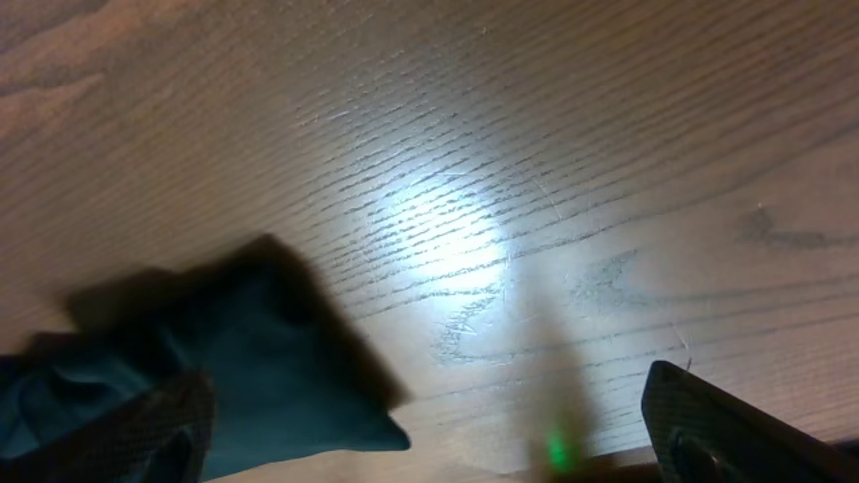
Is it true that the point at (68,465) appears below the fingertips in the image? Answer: yes
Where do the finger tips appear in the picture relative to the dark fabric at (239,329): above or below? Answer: below
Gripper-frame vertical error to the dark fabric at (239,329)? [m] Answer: down 0.065 m
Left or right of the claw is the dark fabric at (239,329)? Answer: left
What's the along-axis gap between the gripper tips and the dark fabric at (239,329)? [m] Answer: 0.113 m
